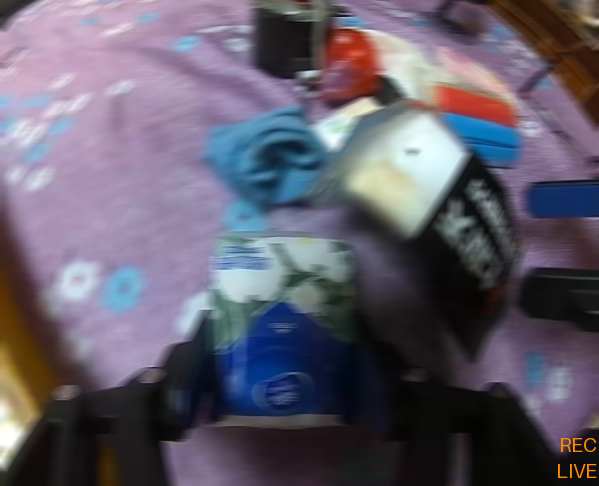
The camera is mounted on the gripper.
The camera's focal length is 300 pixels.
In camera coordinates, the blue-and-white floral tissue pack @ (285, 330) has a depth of 9.9 cm.
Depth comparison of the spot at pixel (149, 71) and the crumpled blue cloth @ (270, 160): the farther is the spot at pixel (149, 71).
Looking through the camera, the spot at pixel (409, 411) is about 6.9 cm away.
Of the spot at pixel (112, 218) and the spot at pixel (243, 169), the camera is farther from the spot at pixel (112, 218).
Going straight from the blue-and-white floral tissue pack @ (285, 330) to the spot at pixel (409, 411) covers 5.0 cm.
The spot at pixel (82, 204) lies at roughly 13.8 cm from the camera.
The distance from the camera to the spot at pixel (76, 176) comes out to 14.4 cm.
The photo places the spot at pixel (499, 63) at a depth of 26.0 cm.
